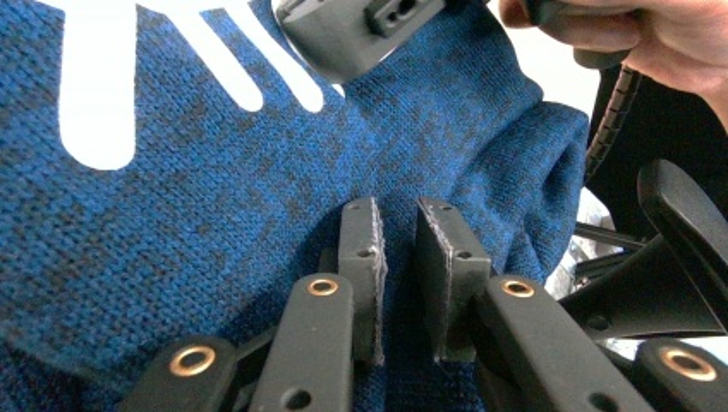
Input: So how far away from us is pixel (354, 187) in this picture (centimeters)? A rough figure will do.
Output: 10 cm
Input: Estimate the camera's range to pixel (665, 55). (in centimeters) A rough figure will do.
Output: 15 cm
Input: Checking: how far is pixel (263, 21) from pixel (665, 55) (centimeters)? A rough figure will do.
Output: 16 cm
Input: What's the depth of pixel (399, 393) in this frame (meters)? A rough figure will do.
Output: 0.09 m
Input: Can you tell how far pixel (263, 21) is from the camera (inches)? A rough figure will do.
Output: 4 in
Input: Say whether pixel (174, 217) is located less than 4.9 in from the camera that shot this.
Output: Yes
